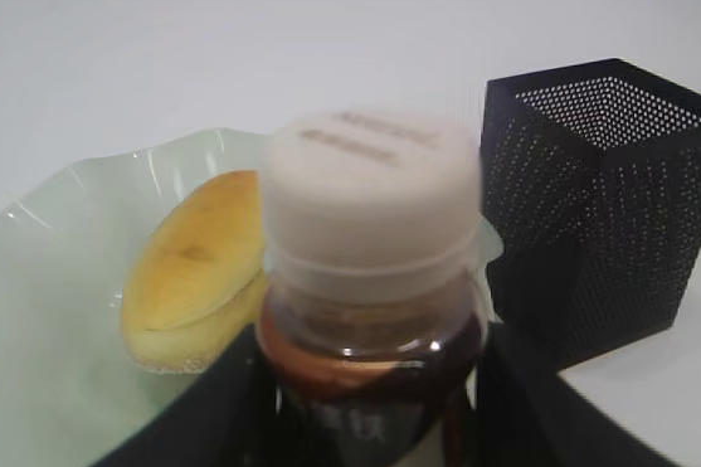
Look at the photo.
Operator: As the picture shows it, must the bread be moved right or left so that it lines up with the unmoving gripper?
Robot: right
Operator: is the white cap at (371, 193) down or up from the bread in the photo? one word answer
Robot: up
Operator: I'm trying to figure out the layout here. Is the bread on the left or the right of the white cap at (371, 193) in the photo?
Robot: left
Operator: which direction in depth does the bread travel to get to the white cap at (371, 193): farther from the camera or closer to it?
Robot: closer
